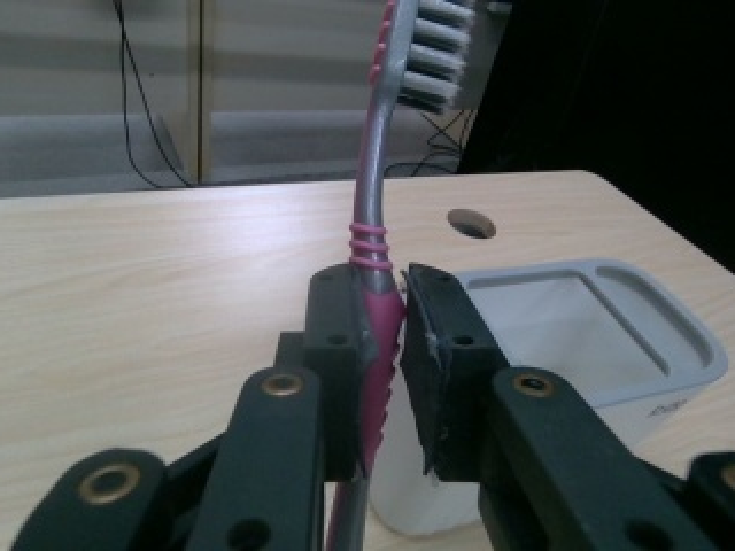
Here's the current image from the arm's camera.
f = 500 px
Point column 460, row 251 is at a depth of 45.1 cm.
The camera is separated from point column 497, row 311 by 26.2 cm.
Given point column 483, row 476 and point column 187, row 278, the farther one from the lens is point column 187, row 278.
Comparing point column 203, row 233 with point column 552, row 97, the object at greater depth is point column 552, row 97.
